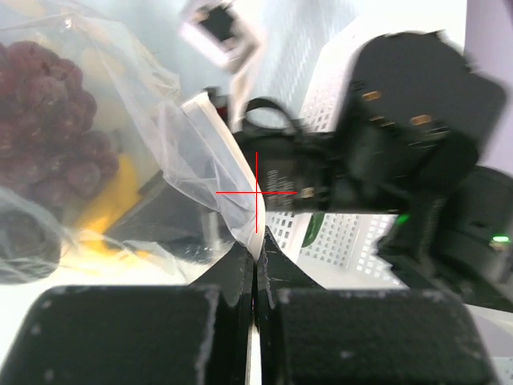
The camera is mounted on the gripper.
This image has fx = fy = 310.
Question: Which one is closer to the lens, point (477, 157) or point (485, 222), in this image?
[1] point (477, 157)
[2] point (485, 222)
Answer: 1

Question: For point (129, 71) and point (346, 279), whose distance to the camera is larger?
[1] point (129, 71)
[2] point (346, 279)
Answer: 2

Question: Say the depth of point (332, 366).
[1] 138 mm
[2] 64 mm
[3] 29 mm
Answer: 3

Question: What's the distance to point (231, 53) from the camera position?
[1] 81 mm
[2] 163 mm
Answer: 2

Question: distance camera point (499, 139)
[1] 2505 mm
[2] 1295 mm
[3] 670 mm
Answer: 3

